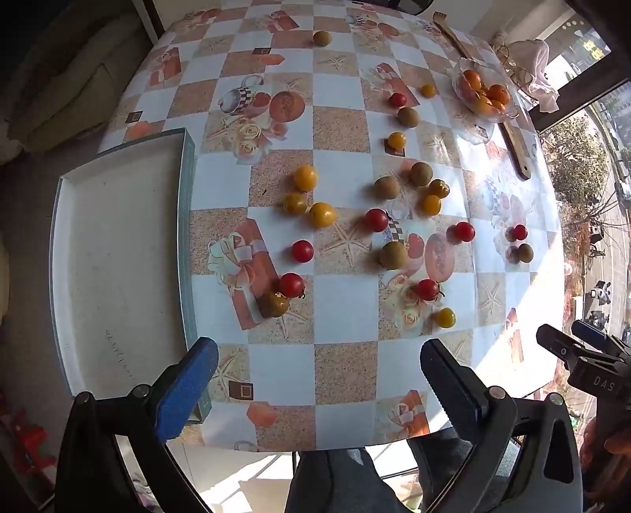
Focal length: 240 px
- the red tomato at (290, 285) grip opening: 2 centimetres
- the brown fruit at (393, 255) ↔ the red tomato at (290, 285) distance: 10 centimetres
